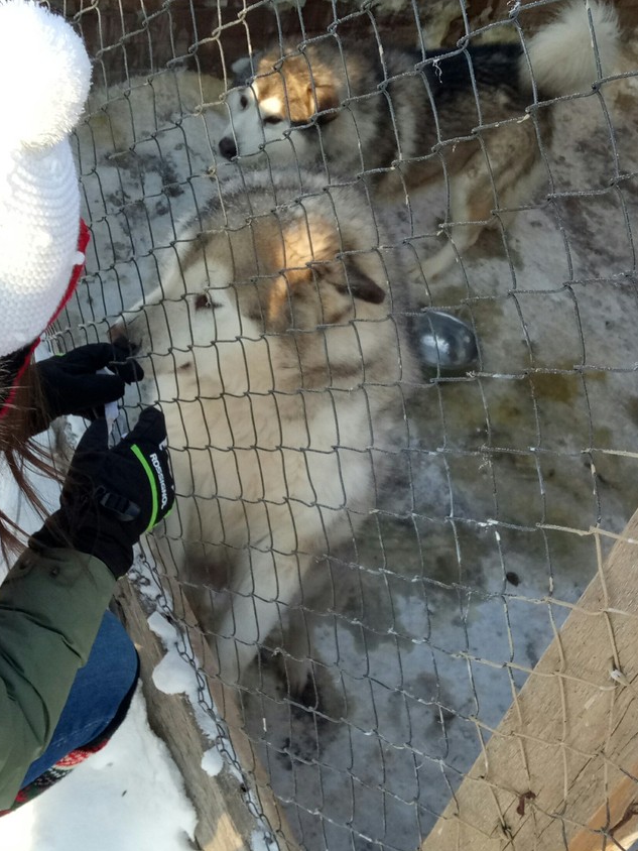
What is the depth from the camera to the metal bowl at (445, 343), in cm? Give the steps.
Edges: (430, 307), (430, 379)
Physical size parallel to the image plane: about 28.7 cm
Size in the image = 379 - 307 = 72 px
Focal length: about 970 px
Depth = focal length * physical size / size in the image = 970 * 28.7 / 72 = 386.7 cm
